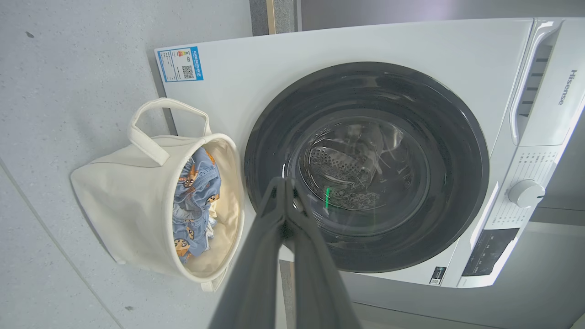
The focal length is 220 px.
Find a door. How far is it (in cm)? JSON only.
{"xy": [366, 165], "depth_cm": 50.9}
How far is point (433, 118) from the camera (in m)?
0.382
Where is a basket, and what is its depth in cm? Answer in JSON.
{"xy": [119, 205], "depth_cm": 32.9}
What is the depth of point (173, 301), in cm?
61.5
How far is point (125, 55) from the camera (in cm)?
42.9
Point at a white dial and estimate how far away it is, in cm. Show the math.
Position in the image: (526, 193)
Edge pixels: (517, 206), (533, 180)
Span in the image = √((533 - 517)² + (206 - 180)²) = 31 px
Physical span ≈ 6.0 cm
Distance from the camera = focal length · physical span / span in the image = 220 · 6.0 / 31 = 42.6 cm
